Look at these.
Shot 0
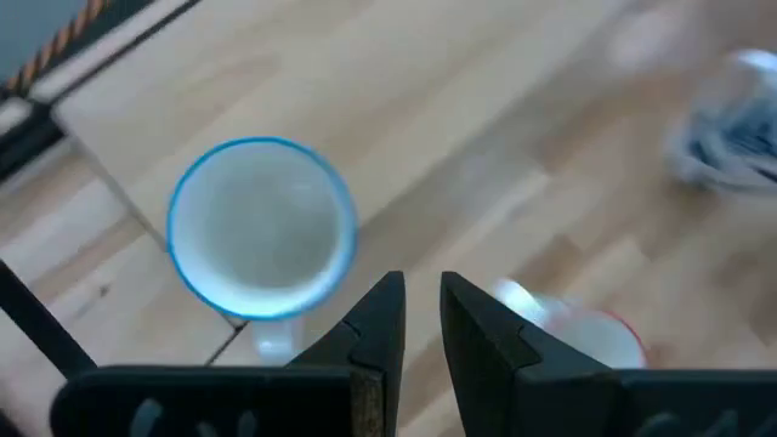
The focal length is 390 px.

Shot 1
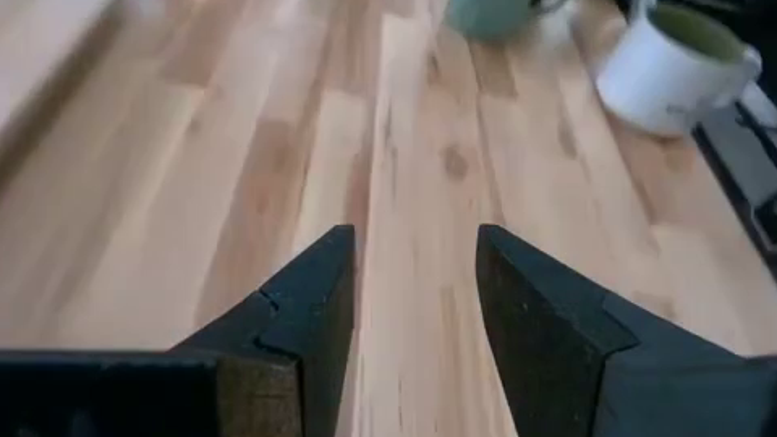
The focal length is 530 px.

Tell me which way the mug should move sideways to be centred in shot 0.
Right.
